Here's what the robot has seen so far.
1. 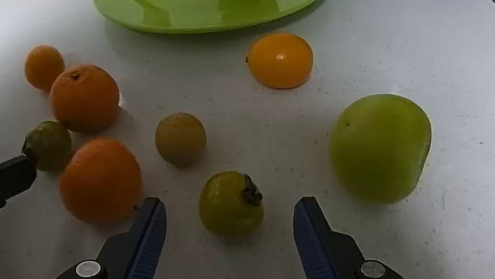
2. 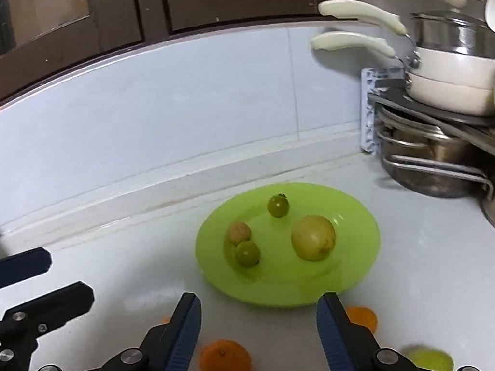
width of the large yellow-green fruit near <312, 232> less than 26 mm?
no
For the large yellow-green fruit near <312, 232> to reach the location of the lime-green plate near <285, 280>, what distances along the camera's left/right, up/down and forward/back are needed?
left: 28 mm / down: 51 mm / forward: 1 mm
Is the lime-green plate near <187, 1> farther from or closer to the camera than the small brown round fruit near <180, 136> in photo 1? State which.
farther
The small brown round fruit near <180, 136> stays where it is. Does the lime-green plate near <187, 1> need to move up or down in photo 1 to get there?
down
